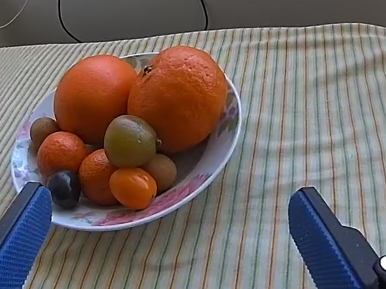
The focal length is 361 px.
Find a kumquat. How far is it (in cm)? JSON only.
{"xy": [132, 187], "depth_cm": 20.5}
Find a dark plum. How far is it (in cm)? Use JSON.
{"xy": [64, 187], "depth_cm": 21.6}
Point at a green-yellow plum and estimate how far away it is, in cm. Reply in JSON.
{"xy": [130, 141], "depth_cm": 21.0}
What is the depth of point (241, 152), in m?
0.252
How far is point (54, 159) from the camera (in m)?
0.232
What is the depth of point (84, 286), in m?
0.195
